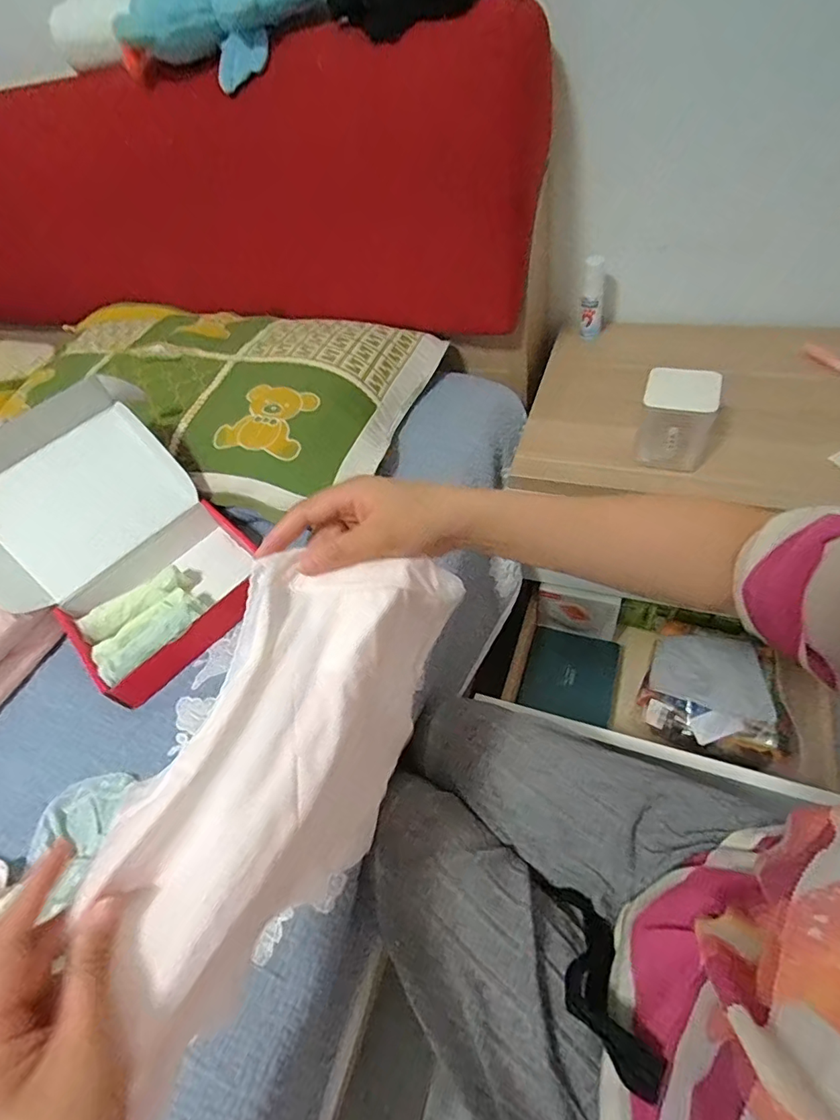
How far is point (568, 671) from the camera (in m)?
0.849
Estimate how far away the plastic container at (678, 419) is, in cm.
62.0
